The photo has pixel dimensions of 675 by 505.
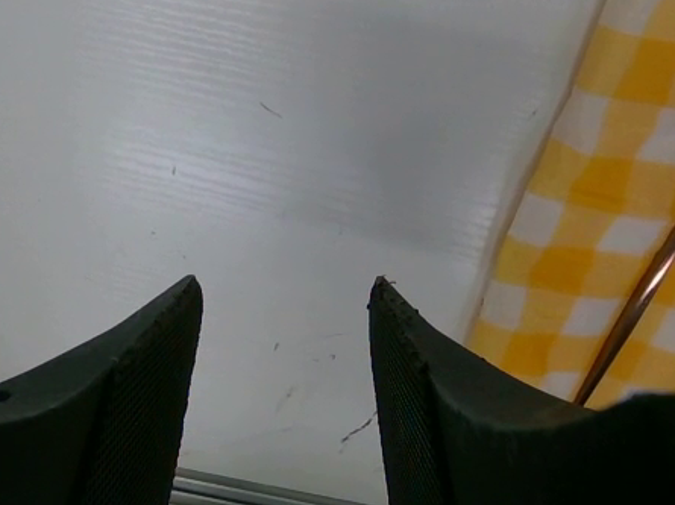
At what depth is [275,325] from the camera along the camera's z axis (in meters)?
0.33

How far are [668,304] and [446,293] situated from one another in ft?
0.36

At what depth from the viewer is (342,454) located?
37.4 centimetres

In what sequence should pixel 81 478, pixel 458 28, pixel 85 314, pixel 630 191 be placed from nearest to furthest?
pixel 81 478
pixel 458 28
pixel 630 191
pixel 85 314

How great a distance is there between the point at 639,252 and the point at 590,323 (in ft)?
0.14

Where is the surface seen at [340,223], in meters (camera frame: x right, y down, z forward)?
(0.001, -0.014, 0.292)

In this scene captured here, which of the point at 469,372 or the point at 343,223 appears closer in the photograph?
the point at 469,372

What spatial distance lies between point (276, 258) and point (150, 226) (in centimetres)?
6.5

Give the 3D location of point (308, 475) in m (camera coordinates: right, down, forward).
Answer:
(-0.019, 0.141, 0.385)

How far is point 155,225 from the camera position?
294mm

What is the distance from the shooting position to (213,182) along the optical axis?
282mm

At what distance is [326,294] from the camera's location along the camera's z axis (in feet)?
1.03

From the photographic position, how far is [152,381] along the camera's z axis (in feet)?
0.34

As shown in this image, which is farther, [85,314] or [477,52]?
[85,314]

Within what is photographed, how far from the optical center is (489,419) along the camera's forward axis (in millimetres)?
66

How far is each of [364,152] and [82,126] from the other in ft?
0.43

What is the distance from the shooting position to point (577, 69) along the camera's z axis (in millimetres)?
253

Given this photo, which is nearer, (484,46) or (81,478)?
(81,478)

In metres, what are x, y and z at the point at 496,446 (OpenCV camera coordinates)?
(0.013, 0.016, 0.050)

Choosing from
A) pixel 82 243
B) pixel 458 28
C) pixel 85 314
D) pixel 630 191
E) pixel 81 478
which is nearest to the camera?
pixel 81 478

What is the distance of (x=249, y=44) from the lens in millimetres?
249

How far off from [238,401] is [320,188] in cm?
14.6

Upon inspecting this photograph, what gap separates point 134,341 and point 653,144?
0.24 metres
